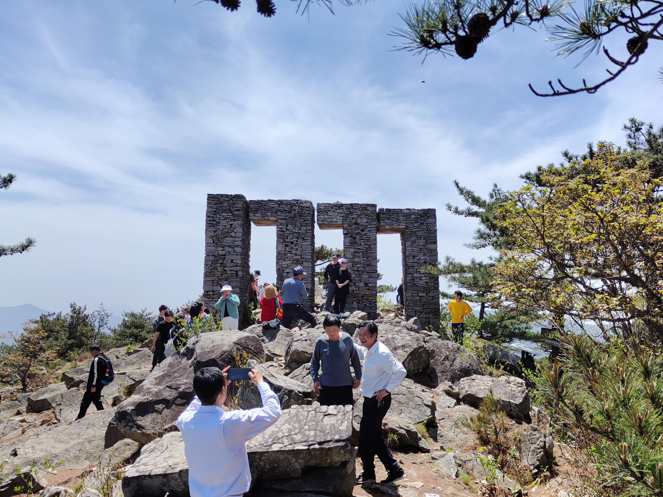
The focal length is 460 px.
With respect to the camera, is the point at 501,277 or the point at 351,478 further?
the point at 501,277

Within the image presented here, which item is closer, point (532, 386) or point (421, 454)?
point (421, 454)

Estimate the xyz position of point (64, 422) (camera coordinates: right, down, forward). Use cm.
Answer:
(-541, 356, 941)

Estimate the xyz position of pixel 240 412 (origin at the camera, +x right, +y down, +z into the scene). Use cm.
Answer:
(-55, 100, 278)

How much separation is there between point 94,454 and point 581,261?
26.3ft

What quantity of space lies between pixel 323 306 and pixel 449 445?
25.5ft

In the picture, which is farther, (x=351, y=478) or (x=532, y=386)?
(x=532, y=386)

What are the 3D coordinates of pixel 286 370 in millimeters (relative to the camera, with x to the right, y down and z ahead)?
(-765, 2103, 7754)

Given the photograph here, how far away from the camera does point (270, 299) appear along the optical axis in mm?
10353

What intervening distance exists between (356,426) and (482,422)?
2280mm

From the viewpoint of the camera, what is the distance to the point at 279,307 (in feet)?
36.3

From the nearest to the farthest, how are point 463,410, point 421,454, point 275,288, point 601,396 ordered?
1. point 601,396
2. point 421,454
3. point 463,410
4. point 275,288

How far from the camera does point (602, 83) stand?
8.98 feet

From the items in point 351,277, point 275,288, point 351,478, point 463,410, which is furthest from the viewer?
point 351,277

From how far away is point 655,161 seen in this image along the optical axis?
10690mm

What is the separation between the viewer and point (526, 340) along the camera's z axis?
13.9 meters

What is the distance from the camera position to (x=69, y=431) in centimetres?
813

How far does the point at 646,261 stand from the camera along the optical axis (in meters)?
5.65

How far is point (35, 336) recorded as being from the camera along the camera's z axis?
17913 mm

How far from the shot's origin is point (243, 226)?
538 inches

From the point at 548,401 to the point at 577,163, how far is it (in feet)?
30.0

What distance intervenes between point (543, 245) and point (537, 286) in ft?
2.36

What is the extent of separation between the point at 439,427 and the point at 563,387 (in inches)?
159
